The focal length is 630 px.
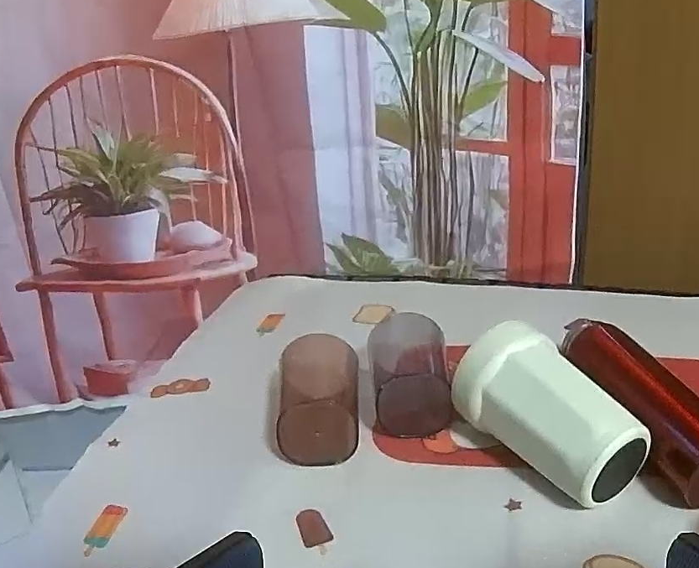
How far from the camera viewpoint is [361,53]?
844mm

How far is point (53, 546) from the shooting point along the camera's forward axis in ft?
1.35

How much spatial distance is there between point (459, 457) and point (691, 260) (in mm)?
501

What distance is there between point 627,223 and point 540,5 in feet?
1.11

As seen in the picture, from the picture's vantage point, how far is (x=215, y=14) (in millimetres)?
831

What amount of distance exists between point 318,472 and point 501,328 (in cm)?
17.7

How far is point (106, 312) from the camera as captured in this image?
41.47 inches

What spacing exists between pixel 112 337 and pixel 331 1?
26.34 inches

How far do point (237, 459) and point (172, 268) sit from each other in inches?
22.83

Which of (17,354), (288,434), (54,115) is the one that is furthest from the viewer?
(17,354)

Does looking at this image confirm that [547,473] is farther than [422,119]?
No

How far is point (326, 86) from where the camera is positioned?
870 millimetres

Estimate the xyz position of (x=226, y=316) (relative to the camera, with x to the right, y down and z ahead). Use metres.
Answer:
(-0.146, 0.036, 0.738)

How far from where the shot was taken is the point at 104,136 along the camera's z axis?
0.92 metres

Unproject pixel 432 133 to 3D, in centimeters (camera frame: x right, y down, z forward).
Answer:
(11.3, -21.8, 88.3)

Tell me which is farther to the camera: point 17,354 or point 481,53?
point 17,354

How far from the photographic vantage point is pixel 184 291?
3.349 feet

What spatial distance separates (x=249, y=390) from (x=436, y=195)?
466mm

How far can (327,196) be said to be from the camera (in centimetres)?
94.4

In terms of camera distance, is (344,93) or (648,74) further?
(344,93)

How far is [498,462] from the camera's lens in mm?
452

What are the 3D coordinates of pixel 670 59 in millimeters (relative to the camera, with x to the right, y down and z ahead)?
(390, -305, 693)

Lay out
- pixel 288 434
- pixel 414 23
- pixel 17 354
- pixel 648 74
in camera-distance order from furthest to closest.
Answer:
1. pixel 17 354
2. pixel 414 23
3. pixel 648 74
4. pixel 288 434
